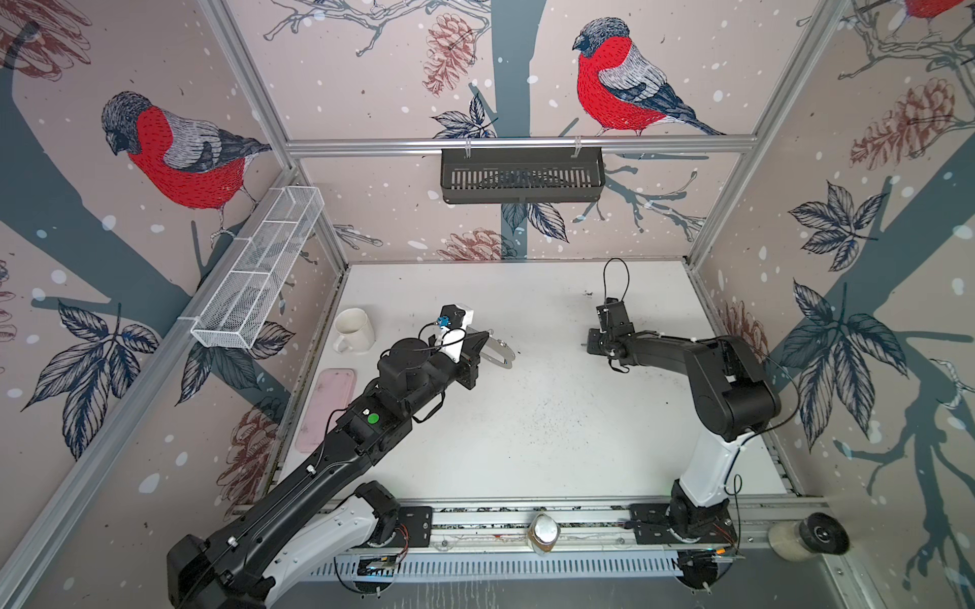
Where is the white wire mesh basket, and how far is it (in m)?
(263, 258), 0.829 m
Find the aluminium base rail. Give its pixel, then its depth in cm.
(457, 527), 75.9 cm
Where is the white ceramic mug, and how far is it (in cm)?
(354, 330), 95.8 cm
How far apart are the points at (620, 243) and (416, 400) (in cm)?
93.0
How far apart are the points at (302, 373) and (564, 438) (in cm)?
74.4
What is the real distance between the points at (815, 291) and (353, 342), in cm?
108.0
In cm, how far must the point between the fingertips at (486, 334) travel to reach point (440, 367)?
13.1
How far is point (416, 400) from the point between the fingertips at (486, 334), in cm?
19.4
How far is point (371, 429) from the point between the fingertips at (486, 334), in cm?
26.9
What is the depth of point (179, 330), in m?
0.63
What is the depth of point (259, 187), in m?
0.91
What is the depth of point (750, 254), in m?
0.98
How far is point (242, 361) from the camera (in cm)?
82.8
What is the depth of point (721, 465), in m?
0.57
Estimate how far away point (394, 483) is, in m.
0.82
